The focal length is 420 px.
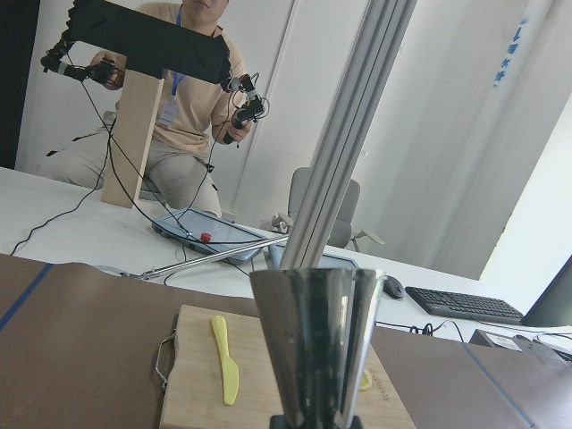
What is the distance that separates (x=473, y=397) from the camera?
27.18 inches

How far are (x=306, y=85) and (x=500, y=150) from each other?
119.6cm

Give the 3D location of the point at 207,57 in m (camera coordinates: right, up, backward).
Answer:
(-0.219, 0.444, -1.159)

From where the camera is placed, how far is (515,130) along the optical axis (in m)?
2.337

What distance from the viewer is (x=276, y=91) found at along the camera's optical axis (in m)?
2.492

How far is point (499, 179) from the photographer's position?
93.51 inches

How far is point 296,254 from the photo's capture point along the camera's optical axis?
0.714 meters

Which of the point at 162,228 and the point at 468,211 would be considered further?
the point at 468,211

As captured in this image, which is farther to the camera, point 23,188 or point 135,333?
point 23,188

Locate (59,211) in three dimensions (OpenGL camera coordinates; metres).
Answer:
(-0.602, 0.015, -1.102)

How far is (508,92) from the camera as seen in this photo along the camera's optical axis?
7.815 feet

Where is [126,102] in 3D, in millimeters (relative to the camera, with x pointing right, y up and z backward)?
(-451, 323, -1171)

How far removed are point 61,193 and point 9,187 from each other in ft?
0.421

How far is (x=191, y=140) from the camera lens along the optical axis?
1.699 meters

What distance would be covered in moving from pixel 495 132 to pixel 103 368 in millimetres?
2524

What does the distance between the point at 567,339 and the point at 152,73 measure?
60.24 inches

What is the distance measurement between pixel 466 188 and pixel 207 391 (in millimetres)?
2417

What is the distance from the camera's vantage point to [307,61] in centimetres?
246.8

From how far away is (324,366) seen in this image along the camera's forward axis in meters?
0.121

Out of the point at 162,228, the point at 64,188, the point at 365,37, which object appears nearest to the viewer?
the point at 365,37

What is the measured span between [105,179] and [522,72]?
2295mm

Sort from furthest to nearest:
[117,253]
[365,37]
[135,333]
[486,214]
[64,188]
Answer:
1. [486,214]
2. [64,188]
3. [117,253]
4. [365,37]
5. [135,333]

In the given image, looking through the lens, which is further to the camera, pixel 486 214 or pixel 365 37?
pixel 486 214
